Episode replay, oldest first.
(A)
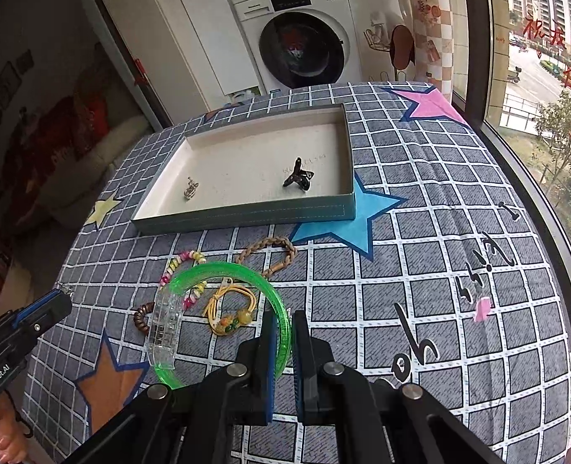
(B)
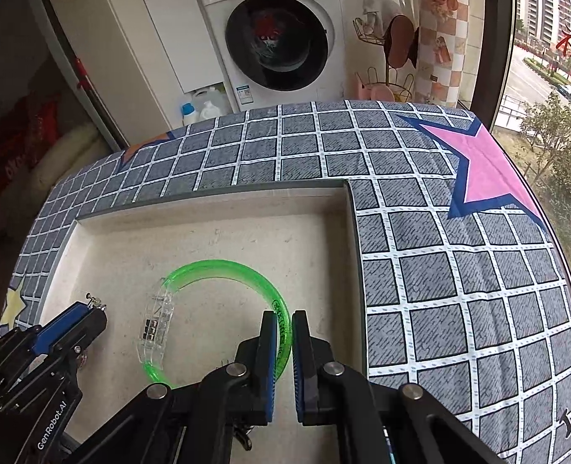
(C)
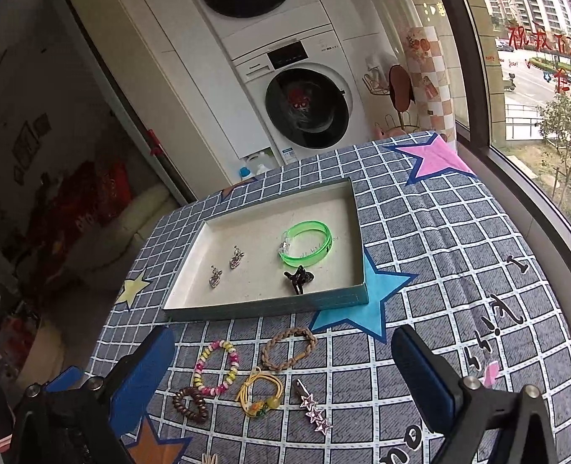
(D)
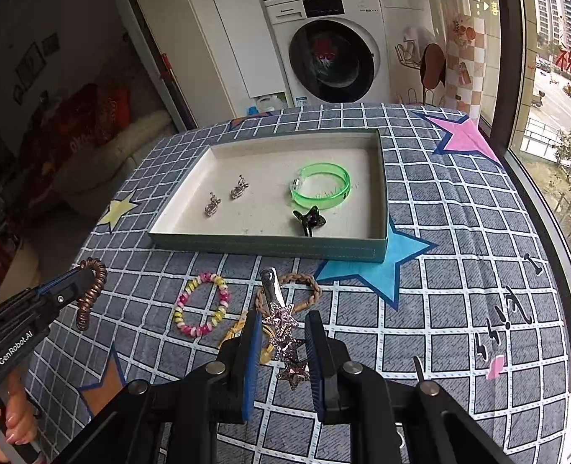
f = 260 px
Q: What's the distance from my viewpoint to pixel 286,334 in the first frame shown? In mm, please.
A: Roughly 113 mm from the viewpoint.
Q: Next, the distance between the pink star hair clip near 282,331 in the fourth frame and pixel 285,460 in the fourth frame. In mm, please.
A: Just about 130 mm.
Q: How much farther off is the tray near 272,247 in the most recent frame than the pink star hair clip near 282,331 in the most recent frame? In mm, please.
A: Roughly 142 mm.
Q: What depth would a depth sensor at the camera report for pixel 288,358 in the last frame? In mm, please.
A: Approximately 117 mm.
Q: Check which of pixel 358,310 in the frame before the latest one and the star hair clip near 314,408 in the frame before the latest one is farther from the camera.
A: It's pixel 358,310 in the frame before the latest one.
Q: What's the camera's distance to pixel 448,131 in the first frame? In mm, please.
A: That's 323 mm.
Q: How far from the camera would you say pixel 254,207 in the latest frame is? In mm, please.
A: I'd say 336 mm.
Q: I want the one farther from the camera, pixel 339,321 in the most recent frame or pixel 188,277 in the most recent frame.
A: Pixel 188,277 in the most recent frame, it's more distant.
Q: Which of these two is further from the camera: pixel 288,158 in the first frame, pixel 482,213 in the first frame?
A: Pixel 288,158 in the first frame is deeper.
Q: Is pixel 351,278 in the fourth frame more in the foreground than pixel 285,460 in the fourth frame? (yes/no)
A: No
